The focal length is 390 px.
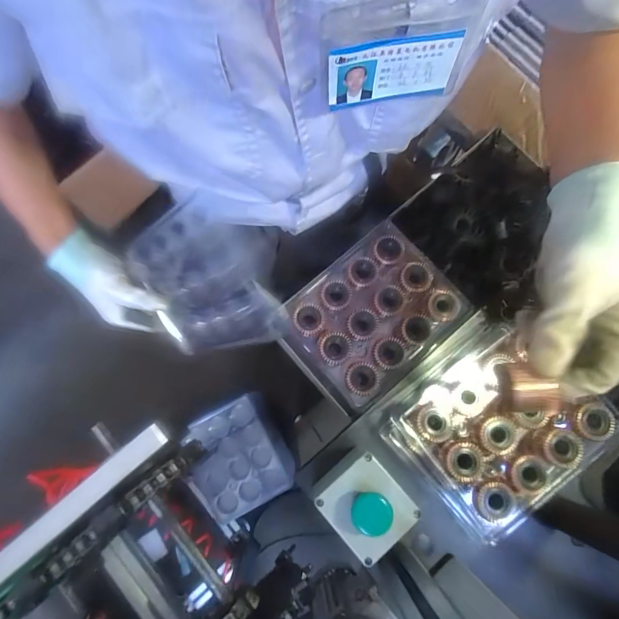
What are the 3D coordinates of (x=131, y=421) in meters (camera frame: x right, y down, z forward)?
(-0.678, 0.426, 1.439)

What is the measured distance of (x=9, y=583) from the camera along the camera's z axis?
0.358 meters

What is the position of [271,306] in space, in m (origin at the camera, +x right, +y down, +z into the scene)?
(-0.046, -0.003, 0.470)

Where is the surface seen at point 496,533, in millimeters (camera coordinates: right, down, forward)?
(184, 222, 392)

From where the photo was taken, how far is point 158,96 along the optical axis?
276 mm

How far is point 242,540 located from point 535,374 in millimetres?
1000

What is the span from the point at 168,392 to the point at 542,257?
57.85 inches

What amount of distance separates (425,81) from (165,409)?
57.63 inches

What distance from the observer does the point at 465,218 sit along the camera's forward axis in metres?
0.520

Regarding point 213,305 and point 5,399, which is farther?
point 5,399

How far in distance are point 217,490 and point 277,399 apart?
75.6cm

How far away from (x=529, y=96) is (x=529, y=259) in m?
0.239

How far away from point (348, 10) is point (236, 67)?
0.076 meters

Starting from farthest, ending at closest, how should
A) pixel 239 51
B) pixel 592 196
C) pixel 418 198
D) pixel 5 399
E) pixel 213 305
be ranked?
pixel 5 399 → pixel 418 198 → pixel 213 305 → pixel 592 196 → pixel 239 51

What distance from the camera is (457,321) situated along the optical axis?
1.610 feet

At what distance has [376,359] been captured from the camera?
1.518ft

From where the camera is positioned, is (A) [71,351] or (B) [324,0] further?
(A) [71,351]

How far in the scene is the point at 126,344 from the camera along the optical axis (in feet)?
4.931

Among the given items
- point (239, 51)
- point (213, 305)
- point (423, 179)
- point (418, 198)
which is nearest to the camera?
point (239, 51)

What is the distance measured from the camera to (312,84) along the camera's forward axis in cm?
30.5

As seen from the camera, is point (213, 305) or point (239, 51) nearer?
point (239, 51)

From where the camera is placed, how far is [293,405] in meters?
1.443

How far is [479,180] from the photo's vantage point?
0.559 metres
